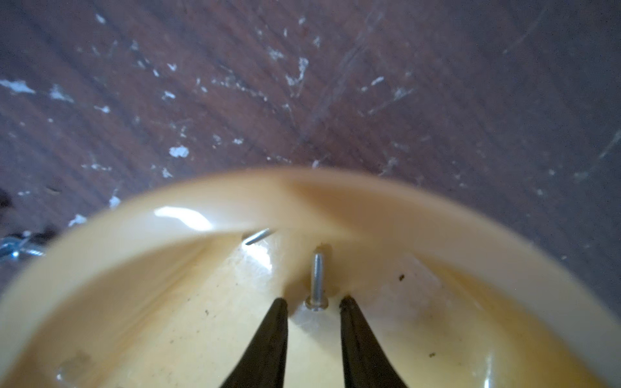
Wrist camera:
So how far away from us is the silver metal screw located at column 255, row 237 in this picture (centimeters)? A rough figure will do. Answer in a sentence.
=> The silver metal screw located at column 255, row 237 sits 9 centimetres from the camera.
